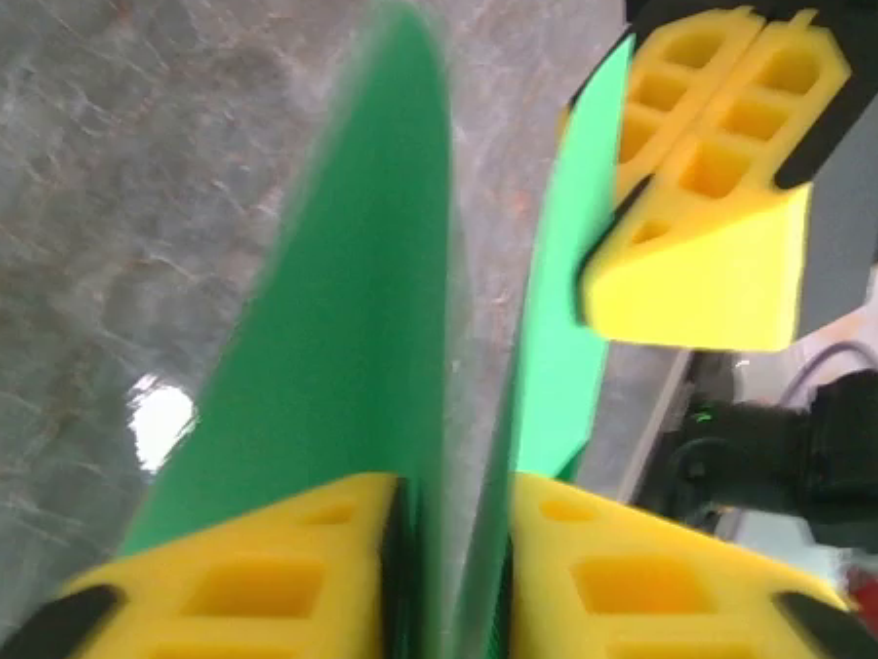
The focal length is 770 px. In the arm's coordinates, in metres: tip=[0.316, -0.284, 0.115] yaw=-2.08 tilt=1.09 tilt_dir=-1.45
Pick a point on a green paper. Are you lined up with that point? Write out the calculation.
Green paper: at (558, 351)
Spot straight below the gripper: (17, 431)
Offset right in the picture: about 0.044 m
Offset up in the picture: about 0.015 m
Picture right, in the arm's axes = (cos(yaw), sin(yaw)) = (cos(-2.08), sin(-2.08)) = (-0.487, -0.873)
Picture up, in the arm's axes = (-sin(yaw), cos(yaw)) = (0.873, -0.487)
Move = offset right * picture right + offset up * picture up = 0.044 * (-0.487, -0.873) + 0.015 * (0.873, -0.487) = (-0.008, -0.046) m
Target = tip + move = (0.316, -0.284) + (-0.008, -0.046) = (0.308, -0.330) m
Distance to move = sqrt((-0.008)^2 + (-0.046)^2) = 0.047 m
Lined up (within 0.02 m)? 0.047 >= 0.02, so no
